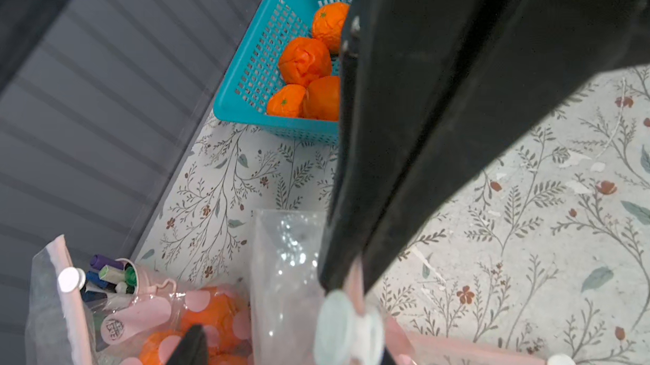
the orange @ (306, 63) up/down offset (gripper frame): Down 4 cm.
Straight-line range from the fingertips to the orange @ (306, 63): 42 cm.
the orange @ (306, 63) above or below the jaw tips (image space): Above.
